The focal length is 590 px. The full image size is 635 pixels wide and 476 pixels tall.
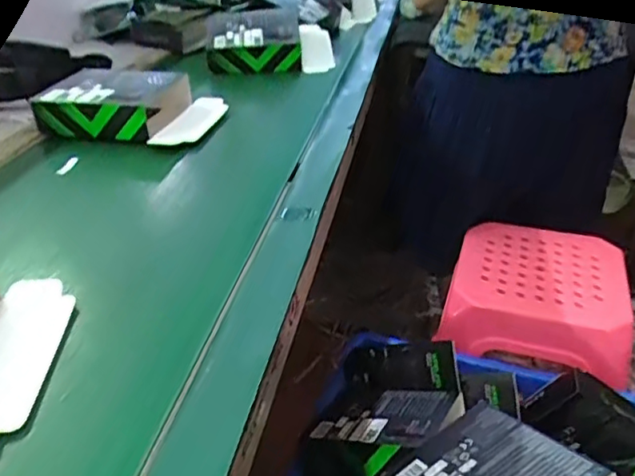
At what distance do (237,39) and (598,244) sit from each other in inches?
32.24

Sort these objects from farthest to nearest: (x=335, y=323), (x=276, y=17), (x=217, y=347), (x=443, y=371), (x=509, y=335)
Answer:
(x=335, y=323) > (x=276, y=17) > (x=509, y=335) > (x=443, y=371) > (x=217, y=347)

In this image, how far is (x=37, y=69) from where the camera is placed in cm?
106.9

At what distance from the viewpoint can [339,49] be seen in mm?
1474

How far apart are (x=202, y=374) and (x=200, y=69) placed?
2.951ft

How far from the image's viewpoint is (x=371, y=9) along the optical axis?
1.50 meters

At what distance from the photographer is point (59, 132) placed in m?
0.88

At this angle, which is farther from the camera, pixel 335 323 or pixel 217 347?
pixel 335 323

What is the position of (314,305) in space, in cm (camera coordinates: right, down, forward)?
(-0.8, 20.5, 178.4)

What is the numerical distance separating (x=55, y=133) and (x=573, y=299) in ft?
2.89

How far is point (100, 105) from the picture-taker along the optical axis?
0.84 m

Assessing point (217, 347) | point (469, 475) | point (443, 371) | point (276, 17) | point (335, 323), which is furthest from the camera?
point (335, 323)

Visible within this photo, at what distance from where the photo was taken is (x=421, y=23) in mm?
1270

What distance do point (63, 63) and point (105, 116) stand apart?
0.37 m

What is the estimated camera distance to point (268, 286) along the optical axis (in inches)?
21.55

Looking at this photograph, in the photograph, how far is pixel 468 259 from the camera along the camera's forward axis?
109.6cm

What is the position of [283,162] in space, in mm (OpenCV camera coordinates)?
(-47, -105, 819)

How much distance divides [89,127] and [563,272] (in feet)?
2.76

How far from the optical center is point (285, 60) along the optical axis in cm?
115.2

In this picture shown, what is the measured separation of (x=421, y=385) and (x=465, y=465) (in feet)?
0.80

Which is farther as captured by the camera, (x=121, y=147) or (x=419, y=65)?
(x=419, y=65)

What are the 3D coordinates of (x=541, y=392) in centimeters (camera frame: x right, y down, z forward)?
(34.4, 23.8, 90.8)

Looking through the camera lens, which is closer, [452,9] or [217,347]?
[217,347]
